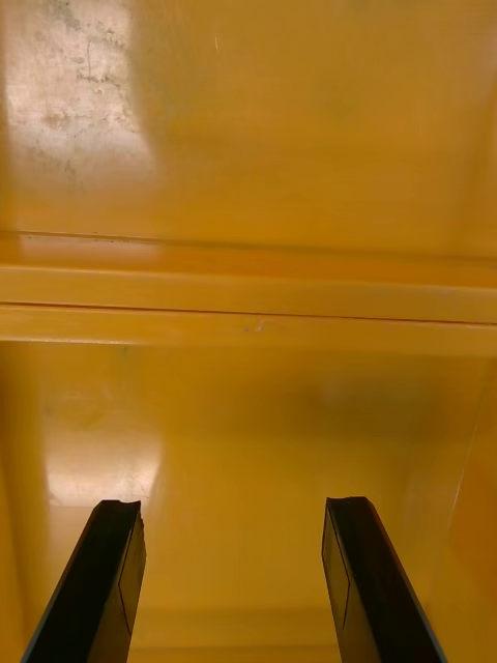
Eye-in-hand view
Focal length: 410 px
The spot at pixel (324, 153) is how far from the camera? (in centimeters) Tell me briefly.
The z-distance from the camera to the spot at pixel (324, 153) is 20.7cm.
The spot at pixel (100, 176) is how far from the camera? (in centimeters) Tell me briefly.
The z-distance from the camera to the spot at pixel (100, 176) is 20.4cm.
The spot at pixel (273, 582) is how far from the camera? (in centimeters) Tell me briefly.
The z-distance from the camera to the spot at pixel (273, 582) is 29.3cm.
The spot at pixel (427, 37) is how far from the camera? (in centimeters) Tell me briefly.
The z-distance from the camera to the spot at pixel (427, 37) is 19.4cm.
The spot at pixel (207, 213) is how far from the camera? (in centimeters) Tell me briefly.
The z-distance from the camera to the spot at pixel (207, 213) is 21.3cm.
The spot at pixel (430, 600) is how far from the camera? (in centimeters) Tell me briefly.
The z-distance from the camera to the spot at pixel (430, 600) is 30.7cm.
